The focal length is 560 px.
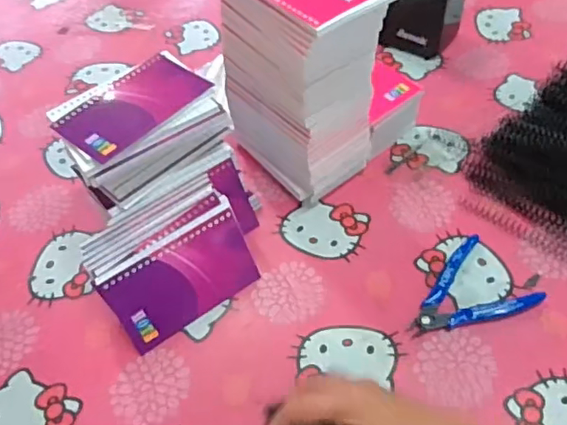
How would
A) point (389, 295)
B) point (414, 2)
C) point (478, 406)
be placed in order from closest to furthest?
point (478, 406) → point (389, 295) → point (414, 2)

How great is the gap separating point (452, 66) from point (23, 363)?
59.8cm

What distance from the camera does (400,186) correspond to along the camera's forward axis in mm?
600

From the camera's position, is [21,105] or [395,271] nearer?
[395,271]

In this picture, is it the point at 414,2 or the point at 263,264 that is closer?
the point at 263,264

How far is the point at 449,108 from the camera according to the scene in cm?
67.1

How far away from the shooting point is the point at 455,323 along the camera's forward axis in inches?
19.13

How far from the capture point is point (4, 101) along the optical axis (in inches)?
29.29

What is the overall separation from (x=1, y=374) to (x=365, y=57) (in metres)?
0.422

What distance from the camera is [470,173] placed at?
0.605 metres

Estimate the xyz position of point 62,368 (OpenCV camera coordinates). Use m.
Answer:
(-0.194, 0.137, 0.493)

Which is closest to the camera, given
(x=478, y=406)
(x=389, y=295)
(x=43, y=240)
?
(x=478, y=406)

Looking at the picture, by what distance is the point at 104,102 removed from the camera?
0.518 m

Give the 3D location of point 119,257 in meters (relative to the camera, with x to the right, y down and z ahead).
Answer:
(-0.139, 0.038, 0.476)

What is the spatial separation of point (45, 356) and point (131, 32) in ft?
1.710

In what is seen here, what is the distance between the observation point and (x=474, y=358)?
0.474m

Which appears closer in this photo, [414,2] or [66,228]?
[66,228]

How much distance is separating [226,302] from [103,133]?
18.8 centimetres

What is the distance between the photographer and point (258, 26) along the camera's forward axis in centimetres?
47.6

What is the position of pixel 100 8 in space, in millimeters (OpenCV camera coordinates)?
(-285, -319, 877)

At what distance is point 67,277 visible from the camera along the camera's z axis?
554mm

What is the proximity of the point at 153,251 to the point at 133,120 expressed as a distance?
0.120 metres

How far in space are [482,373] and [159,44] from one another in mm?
616
